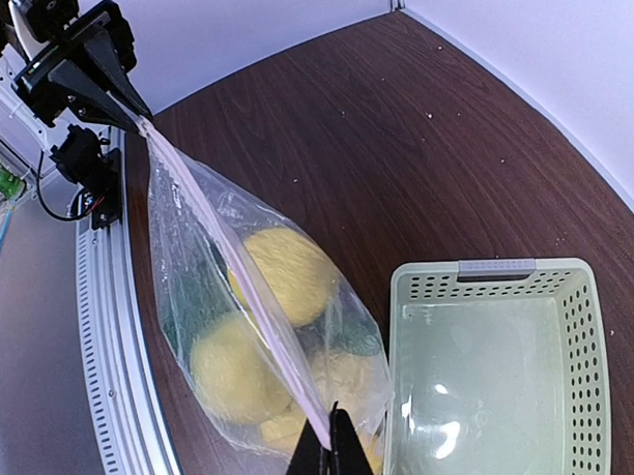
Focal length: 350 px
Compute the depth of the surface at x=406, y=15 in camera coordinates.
686 millimetres
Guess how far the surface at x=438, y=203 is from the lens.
439 millimetres
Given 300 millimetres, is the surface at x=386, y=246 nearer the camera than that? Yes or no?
no
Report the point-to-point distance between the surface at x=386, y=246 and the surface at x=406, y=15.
602 millimetres
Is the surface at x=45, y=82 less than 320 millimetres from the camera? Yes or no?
yes
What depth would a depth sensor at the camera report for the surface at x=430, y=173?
463 millimetres
